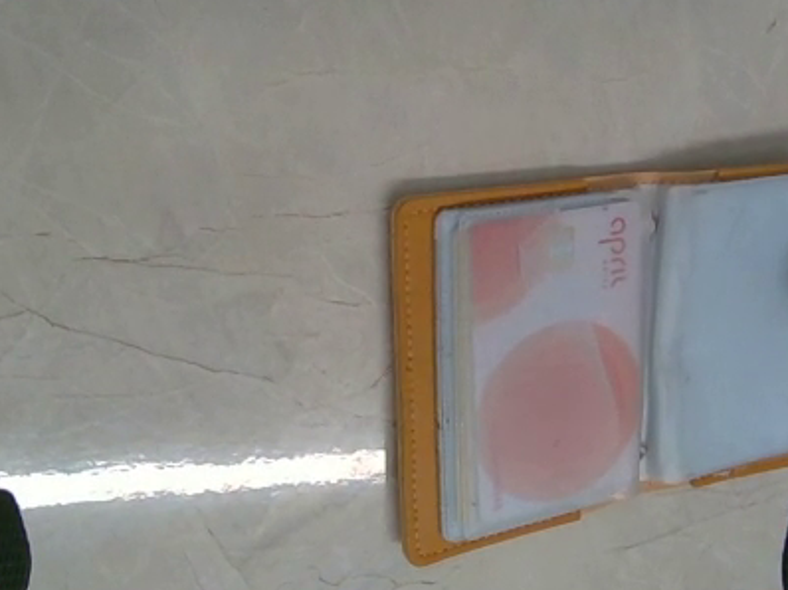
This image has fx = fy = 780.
Prompt: how far to the tan card holder seen at (628, 359) from the fingertips
In cm, please. Leave out the unit.
Response: 14.8

